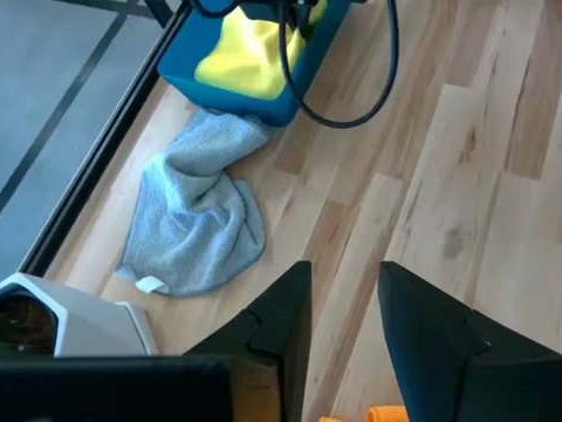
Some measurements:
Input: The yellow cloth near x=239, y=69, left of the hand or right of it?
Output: Left.
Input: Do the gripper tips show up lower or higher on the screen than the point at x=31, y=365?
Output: Higher.
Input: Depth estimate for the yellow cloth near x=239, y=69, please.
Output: 0.474m.
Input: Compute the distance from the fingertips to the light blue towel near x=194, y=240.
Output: 0.373m.
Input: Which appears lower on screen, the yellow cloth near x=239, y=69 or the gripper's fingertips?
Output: The gripper's fingertips.
